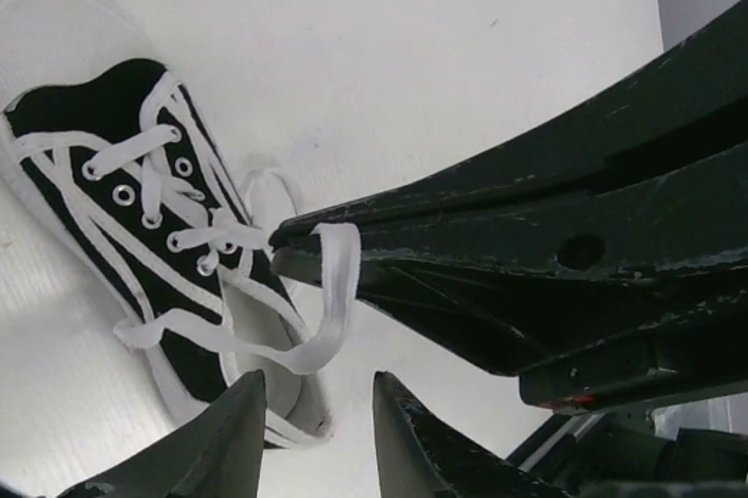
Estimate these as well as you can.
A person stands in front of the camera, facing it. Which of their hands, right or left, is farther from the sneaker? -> left
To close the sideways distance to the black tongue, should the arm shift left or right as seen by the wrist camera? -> left
